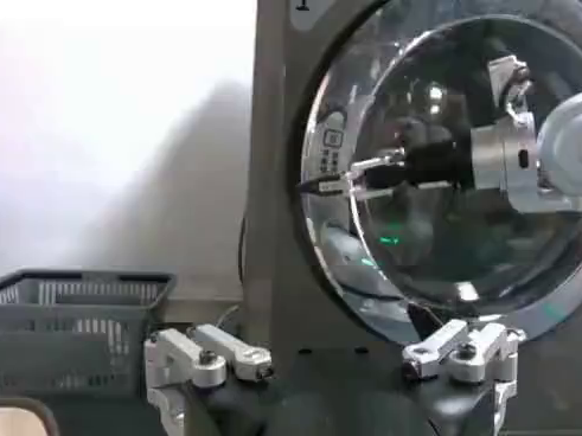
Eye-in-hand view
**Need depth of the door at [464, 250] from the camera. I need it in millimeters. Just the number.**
566

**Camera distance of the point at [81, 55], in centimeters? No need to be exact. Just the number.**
126

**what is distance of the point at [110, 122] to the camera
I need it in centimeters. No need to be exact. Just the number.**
129

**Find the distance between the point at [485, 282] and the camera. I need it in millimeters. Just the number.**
568

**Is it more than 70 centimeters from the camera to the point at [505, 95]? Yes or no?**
no

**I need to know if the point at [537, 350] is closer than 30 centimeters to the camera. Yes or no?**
no

